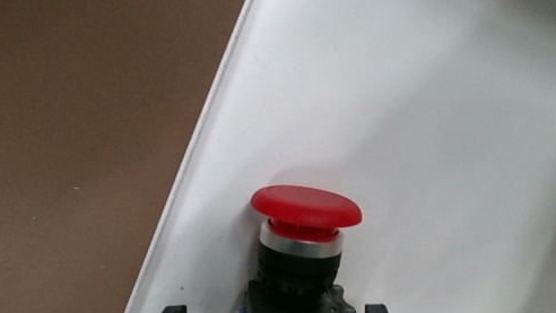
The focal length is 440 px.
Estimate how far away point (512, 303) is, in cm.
19.3
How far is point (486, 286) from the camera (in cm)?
19.0
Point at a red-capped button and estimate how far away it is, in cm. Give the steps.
Location: (303, 212)
Edge pixels: (252, 206), (360, 221)
Apparent size = √((360 - 252)² + (221 - 206)²) = 109 px
Real size ≈ 3.7 cm
Depth = focal length × real size / apparent size = 440 × 3.7 / 109 = 14.9 cm
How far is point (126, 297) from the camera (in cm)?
31.8
